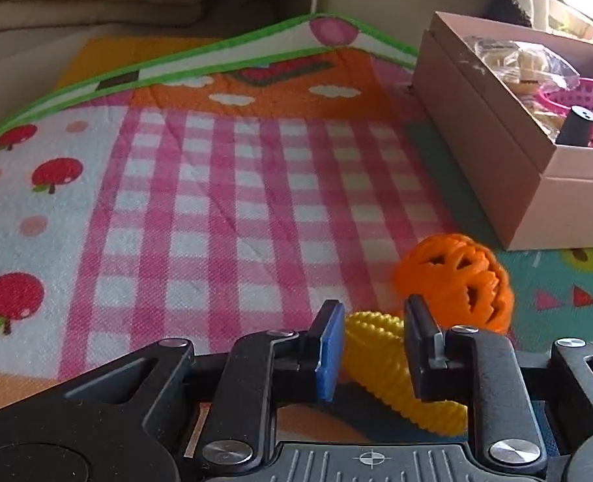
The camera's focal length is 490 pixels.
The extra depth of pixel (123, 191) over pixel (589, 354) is 6.4 inches.
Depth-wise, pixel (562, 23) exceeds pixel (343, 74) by 79.2 inches.
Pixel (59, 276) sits 7.8 inches from the camera.
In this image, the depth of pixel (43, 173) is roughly 9.6 inches.
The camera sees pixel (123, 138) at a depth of 10.9 inches.
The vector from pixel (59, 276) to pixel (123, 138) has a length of 4.3 inches.
